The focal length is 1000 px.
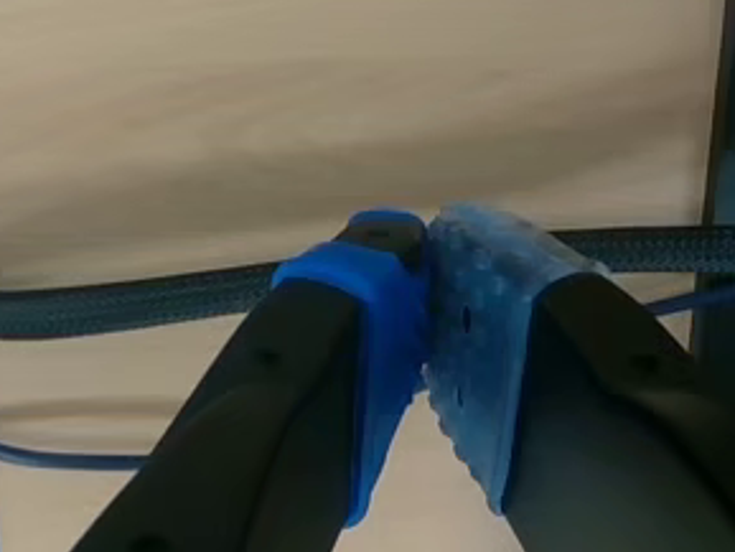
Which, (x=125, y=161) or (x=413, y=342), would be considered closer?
(x=413, y=342)

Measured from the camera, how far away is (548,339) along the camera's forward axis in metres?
0.098

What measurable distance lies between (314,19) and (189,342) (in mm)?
109

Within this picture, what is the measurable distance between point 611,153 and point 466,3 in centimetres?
6.5

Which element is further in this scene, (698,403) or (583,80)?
(583,80)

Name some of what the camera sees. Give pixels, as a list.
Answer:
- black braided cable (103, 293)

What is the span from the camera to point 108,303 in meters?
0.285

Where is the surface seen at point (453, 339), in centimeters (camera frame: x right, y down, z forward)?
(1.0, 0.7, 11.7)

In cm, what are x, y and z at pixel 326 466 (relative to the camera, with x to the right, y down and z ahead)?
(-0.4, 1.8, 9.8)

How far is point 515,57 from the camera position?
29.3cm

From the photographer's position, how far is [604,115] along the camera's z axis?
0.302m

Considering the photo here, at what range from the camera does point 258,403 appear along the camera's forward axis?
8.5 centimetres

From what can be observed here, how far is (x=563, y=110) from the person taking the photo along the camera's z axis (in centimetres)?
30.0

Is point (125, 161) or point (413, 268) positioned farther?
point (125, 161)

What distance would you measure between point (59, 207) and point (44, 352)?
49 millimetres

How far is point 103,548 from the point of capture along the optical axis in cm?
6.9

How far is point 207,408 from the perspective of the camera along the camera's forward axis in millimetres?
84

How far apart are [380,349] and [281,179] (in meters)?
0.197
